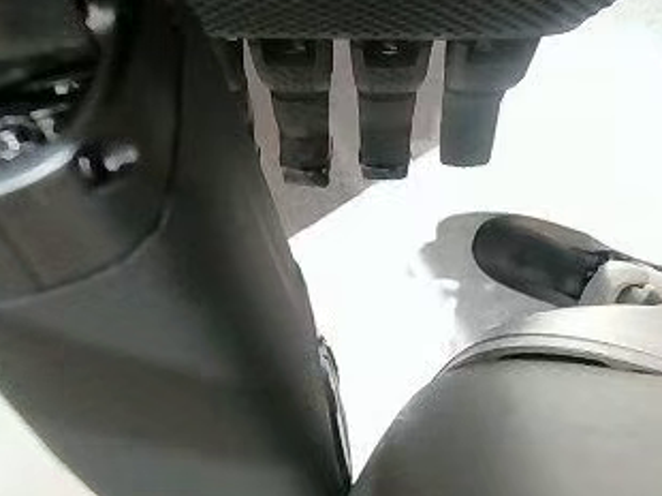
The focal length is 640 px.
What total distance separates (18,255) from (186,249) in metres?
0.013

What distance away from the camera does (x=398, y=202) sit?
648mm

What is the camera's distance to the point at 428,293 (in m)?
0.633

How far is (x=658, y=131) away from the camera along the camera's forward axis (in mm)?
587

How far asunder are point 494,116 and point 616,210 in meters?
0.486

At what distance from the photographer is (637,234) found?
58.7 centimetres

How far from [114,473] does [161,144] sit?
0.040 meters

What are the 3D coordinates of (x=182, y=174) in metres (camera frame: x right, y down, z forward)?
(-0.012, -0.006, 0.055)

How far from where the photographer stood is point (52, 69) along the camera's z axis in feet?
0.169

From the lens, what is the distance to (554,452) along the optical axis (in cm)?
7.8

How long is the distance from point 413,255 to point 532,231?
127 mm

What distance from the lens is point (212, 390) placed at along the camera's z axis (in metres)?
0.065

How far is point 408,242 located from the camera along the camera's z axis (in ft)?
2.104

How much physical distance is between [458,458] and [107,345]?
0.151 ft

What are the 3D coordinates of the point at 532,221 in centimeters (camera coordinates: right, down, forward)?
(18.1, -2.3, 57.9)

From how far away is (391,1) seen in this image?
7.6cm

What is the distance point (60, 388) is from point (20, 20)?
3.3 cm

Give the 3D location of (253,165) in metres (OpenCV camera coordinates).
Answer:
(-0.008, -0.008, 0.065)
